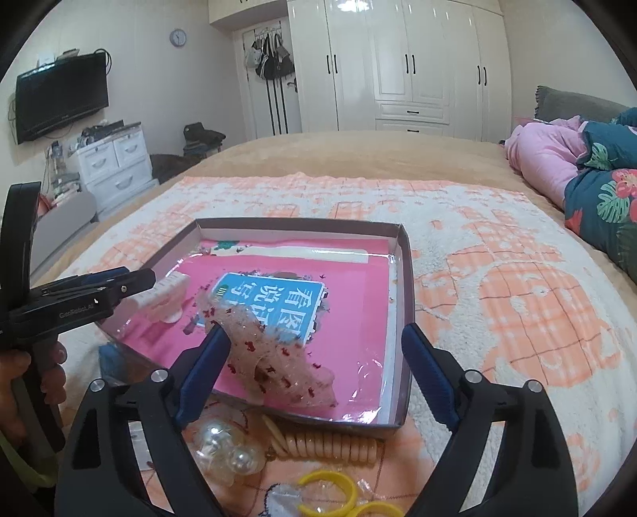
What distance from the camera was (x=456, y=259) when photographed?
0.262 metres

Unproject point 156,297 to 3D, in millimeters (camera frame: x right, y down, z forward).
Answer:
(-161, 36, 206)

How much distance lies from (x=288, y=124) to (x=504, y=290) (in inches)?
126.99

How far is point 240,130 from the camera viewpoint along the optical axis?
9.503ft

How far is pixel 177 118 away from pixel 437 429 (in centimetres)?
266.3

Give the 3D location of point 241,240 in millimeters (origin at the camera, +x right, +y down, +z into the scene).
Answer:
(-108, -31, 342)

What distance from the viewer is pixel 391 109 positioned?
2.059 m

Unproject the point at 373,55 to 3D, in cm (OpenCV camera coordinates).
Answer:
(57.0, -205.2, 173.1)

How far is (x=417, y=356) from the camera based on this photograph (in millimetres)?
91

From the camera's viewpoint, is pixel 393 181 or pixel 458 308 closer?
pixel 458 308

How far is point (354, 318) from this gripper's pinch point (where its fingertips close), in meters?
0.094

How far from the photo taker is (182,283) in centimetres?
23.6

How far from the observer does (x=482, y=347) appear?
0.537 feet

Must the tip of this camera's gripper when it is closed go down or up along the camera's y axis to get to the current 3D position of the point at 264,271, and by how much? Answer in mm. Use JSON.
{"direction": "up", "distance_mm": 24}

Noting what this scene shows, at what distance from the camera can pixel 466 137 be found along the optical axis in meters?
1.974

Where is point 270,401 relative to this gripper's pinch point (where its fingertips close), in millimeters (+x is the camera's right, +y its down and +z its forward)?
(-29, 48, 0)

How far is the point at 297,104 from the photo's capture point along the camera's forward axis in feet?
8.605

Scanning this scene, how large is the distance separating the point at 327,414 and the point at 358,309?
10.6 centimetres

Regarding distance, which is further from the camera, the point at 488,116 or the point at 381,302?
the point at 488,116

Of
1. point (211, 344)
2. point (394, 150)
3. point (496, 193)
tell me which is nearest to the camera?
point (211, 344)

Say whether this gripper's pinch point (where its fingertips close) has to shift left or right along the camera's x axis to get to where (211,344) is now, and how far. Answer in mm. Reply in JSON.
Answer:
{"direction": "left", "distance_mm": 44}

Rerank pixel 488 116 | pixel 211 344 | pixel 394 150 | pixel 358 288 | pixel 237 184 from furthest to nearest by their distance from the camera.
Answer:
1. pixel 488 116
2. pixel 394 150
3. pixel 237 184
4. pixel 358 288
5. pixel 211 344

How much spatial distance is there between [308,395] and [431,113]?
8.821ft

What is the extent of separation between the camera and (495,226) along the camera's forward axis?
0.319 metres

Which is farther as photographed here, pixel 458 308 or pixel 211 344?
pixel 458 308

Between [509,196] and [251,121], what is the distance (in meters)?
3.359

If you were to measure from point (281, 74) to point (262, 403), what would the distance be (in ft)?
10.855
